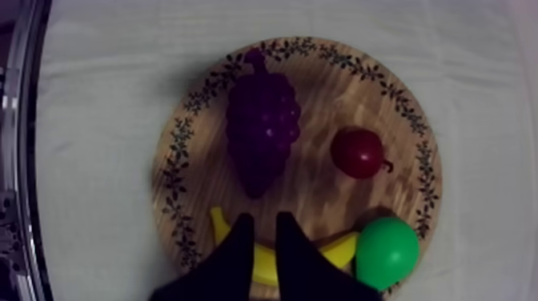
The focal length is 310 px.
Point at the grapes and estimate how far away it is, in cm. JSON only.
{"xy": [262, 128], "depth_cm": 26.6}
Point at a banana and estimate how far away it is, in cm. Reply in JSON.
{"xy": [340, 250], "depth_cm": 29.0}
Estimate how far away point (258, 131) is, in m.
0.27
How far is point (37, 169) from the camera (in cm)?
26.4
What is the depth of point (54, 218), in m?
0.27
